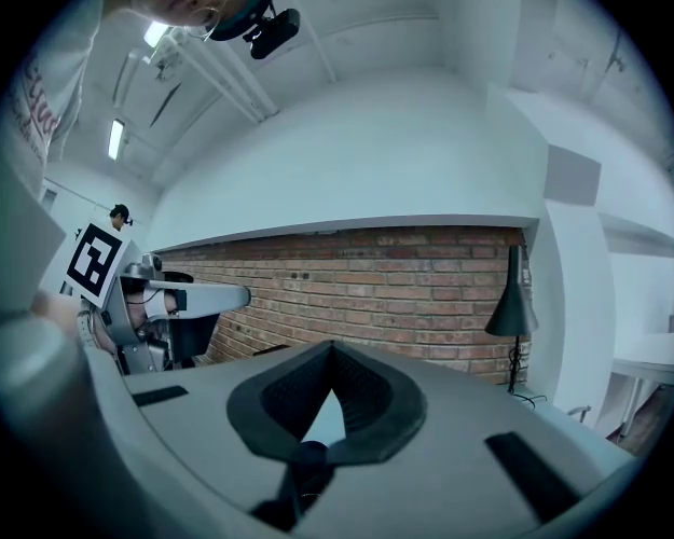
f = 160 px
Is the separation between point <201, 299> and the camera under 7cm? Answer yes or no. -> no
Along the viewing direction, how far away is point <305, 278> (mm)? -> Depth: 815mm.
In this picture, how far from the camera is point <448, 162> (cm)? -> Maybe 54.2cm.
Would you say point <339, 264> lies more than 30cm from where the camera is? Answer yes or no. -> yes
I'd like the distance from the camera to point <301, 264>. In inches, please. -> I'd say 33.1in.
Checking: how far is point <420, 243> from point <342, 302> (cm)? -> They're about 43.0cm apart.
